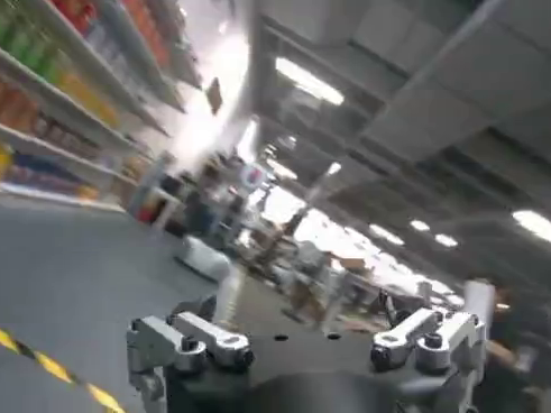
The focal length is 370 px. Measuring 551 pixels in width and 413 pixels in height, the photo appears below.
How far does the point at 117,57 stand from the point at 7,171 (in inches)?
48.10

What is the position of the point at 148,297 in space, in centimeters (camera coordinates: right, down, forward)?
(-77.6, 56.0, 227.8)

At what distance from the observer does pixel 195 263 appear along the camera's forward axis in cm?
420.5

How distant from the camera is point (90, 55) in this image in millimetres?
2340

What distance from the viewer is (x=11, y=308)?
4.221 feet

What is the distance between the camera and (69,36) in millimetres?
2082

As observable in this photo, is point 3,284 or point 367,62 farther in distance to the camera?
point 367,62

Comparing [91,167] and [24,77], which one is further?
[91,167]

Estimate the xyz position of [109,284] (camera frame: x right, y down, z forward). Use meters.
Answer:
(-0.937, 0.440, 2.102)

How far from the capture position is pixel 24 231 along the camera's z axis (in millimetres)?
2166

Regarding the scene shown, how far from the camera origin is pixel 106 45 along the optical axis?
2.742m

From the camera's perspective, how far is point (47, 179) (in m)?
2.863

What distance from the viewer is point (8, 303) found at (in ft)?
4.271

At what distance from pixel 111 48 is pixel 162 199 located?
128.13 inches

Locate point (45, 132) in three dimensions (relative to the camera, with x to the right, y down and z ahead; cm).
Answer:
(-154.7, -49.3, 252.4)

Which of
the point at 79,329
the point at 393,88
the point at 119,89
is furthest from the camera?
the point at 393,88

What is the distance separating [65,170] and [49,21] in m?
1.421

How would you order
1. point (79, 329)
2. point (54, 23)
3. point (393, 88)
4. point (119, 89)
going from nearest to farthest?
point (79, 329) < point (54, 23) < point (119, 89) < point (393, 88)

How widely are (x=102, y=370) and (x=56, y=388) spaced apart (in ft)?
0.747

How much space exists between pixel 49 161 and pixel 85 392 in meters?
2.236

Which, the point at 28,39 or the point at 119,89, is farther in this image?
the point at 119,89

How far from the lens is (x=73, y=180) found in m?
3.310

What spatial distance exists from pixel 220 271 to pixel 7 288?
9.777 feet
